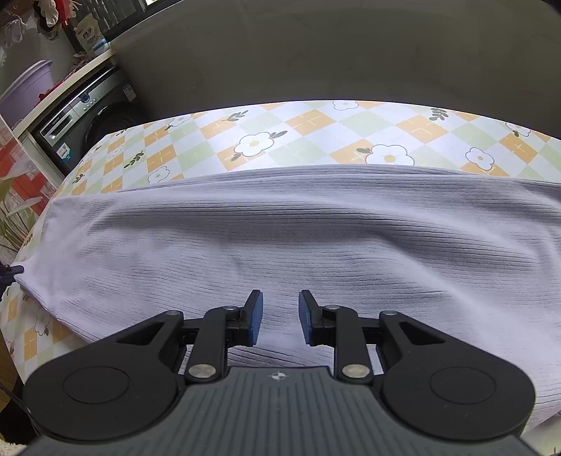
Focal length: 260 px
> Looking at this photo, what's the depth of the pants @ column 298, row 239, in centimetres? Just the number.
21.1
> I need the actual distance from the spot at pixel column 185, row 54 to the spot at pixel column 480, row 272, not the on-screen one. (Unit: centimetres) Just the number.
125.7
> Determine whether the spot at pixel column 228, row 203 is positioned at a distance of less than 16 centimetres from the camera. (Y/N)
N
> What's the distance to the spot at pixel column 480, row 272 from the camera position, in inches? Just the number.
6.2
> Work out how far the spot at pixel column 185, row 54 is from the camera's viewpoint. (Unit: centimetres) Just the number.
92.0
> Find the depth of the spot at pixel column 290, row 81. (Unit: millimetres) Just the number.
925
